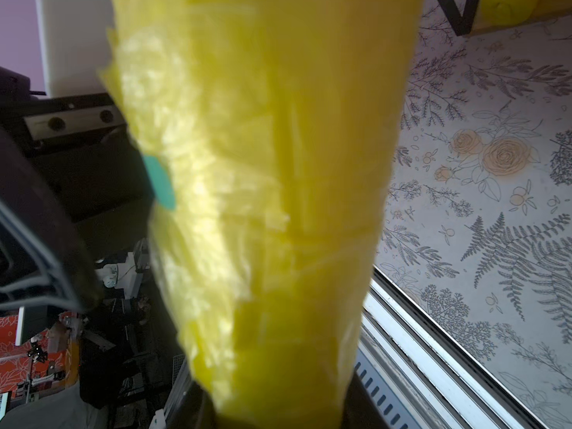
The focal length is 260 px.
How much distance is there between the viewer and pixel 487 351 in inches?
11.18

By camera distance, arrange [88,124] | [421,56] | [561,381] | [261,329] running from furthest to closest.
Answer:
[421,56]
[561,381]
[88,124]
[261,329]

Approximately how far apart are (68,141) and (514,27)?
412 millimetres

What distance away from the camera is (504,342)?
0.275 meters

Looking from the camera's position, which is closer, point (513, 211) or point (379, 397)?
point (513, 211)

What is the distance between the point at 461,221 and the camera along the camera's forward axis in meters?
0.308

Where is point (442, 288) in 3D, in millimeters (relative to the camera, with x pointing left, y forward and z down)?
(-182, 317, 80)

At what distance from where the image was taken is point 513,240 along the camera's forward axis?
27.5cm

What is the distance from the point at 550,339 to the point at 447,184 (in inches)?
6.39

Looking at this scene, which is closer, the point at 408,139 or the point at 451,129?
the point at 451,129

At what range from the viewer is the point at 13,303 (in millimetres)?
80

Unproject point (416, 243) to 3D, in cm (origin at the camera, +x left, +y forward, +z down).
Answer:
(-16.5, 34.2, 3.3)

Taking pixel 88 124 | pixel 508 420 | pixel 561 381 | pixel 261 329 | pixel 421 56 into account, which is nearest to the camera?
pixel 261 329

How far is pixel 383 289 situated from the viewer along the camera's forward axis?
368 millimetres

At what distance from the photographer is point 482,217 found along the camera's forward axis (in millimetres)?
295

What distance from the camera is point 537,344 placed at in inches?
10.21

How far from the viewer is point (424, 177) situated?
1.113ft

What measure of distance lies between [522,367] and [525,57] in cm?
28.8

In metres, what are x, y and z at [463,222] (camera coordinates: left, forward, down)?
(-0.200, 0.307, 0.008)

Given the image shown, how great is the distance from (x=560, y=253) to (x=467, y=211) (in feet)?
0.258

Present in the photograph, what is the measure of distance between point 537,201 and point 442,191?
8.3 centimetres

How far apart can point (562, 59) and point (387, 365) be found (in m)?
0.361

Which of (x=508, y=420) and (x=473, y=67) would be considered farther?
(x=473, y=67)
